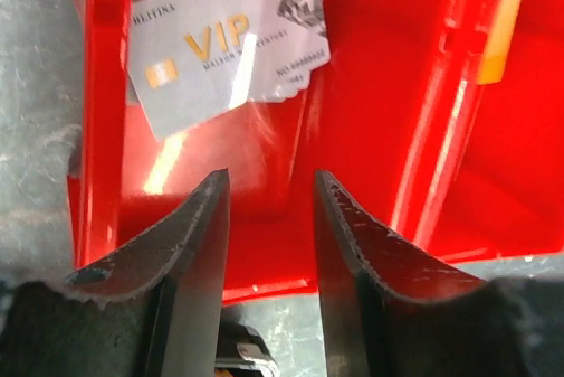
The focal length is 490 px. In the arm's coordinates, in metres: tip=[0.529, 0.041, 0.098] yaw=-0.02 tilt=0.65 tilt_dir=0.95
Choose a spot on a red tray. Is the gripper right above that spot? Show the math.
Red tray: at (382, 119)
Where the gripper would land: (215, 117)
Error right in the picture ≈ 0.058 m
Error up in the picture ≈ 0.002 m
Picture right, in the arm's axes = (cos(yaw), sin(yaw)) = (cos(-0.02), sin(-0.02)) = (1.000, -0.020)
Picture up, in the arm's axes = (-sin(yaw), cos(yaw)) = (0.020, 1.000)
Move = error right × picture right + error up × picture up = 0.058 × (1.000, -0.020) + 0.002 × (0.020, 1.000) = (0.058, 0.001) m
Goal = tip + move = (0.529, 0.041) + (0.058, 0.001) = (0.587, 0.042) m
Distance to move = √(0.058² + 0.001²) = 0.058 m
Lined up (within 0.02 m)? 0.058 ≥ 0.02, so no
